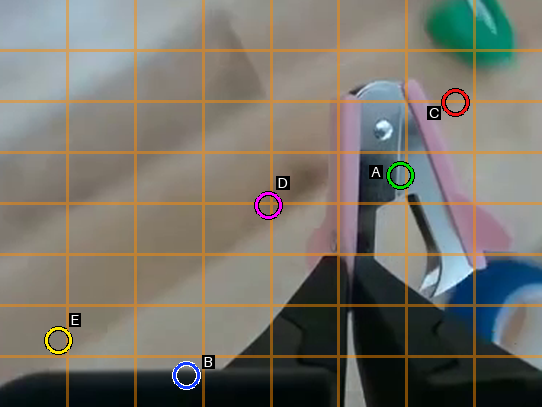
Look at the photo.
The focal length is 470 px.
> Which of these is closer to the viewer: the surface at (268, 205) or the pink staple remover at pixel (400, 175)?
pink staple remover at pixel (400, 175)
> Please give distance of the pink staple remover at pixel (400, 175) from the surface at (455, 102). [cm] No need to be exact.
12
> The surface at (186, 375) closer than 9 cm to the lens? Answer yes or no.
yes
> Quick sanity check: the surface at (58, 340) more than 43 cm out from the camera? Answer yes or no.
no
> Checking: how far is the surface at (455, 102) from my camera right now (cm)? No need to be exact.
21
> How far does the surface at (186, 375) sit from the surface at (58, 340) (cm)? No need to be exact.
16
